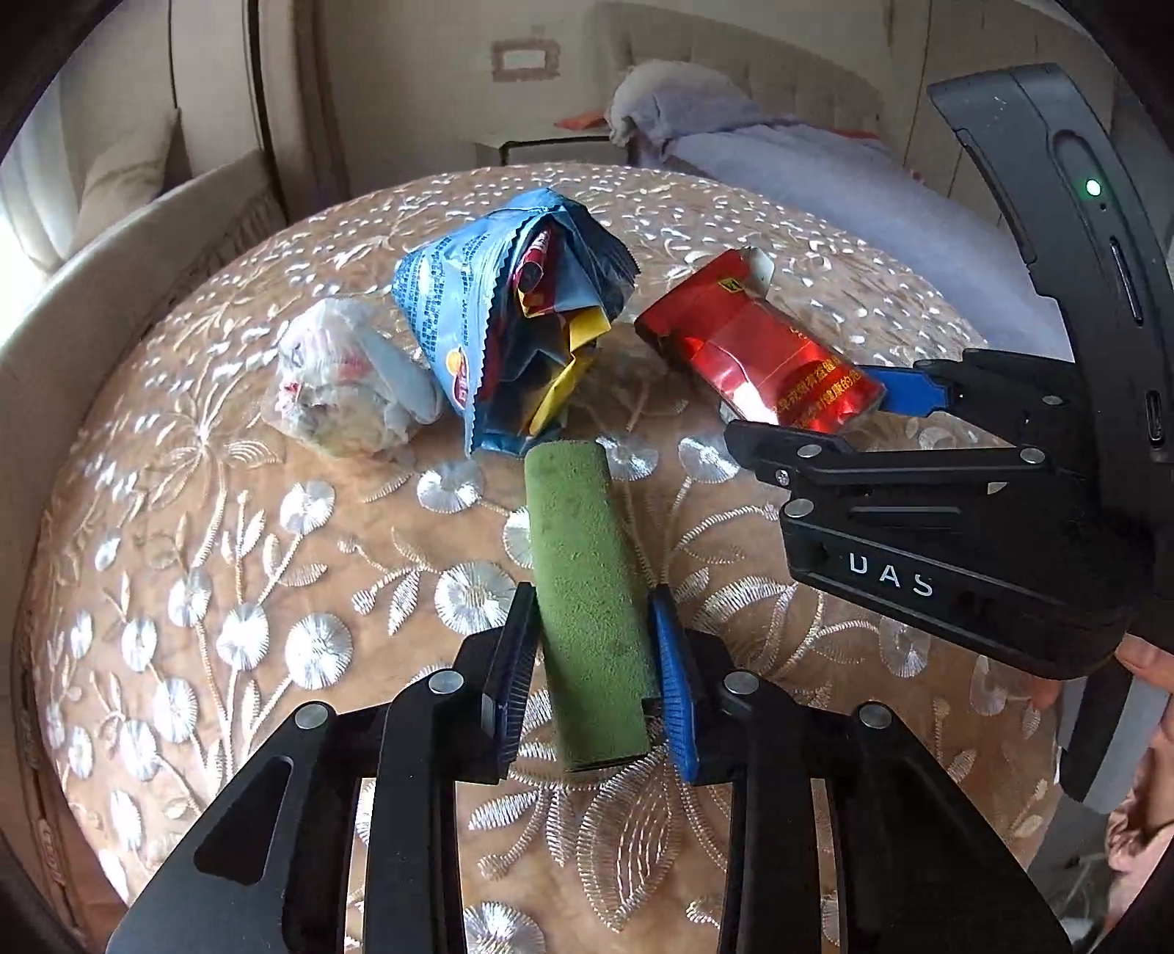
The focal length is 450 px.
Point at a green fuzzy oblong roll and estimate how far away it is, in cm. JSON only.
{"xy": [588, 595], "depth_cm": 10.4}
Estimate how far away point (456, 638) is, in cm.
12.0
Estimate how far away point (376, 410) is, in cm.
14.1
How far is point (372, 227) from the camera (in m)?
0.333
